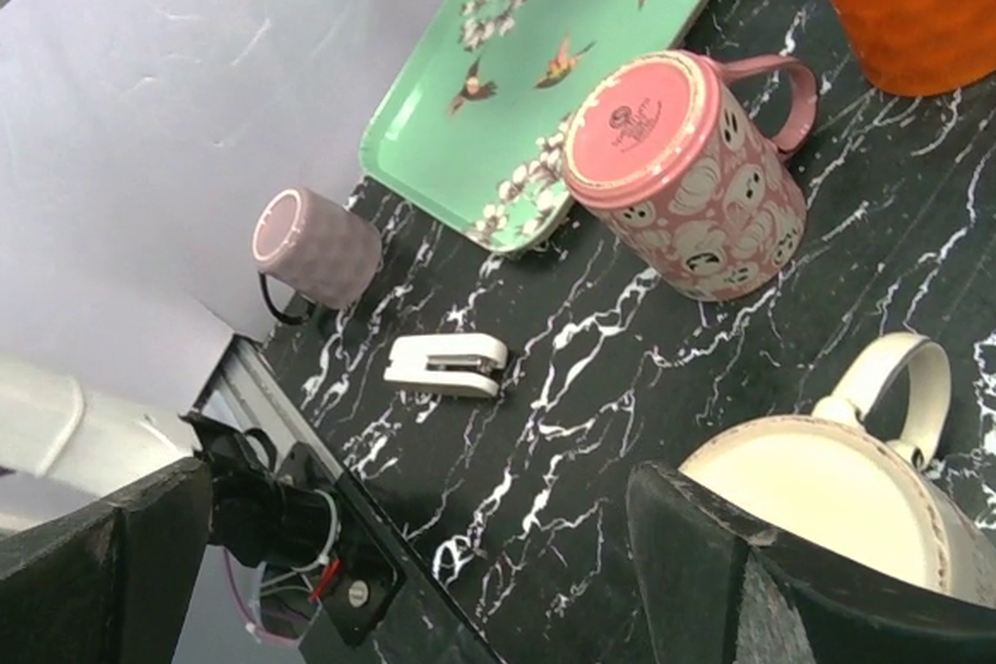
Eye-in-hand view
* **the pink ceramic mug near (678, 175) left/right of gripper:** right
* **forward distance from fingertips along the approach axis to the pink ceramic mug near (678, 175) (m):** 0.204
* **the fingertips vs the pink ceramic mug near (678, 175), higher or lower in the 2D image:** lower
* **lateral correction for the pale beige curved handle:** right
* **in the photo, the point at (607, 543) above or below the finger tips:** below
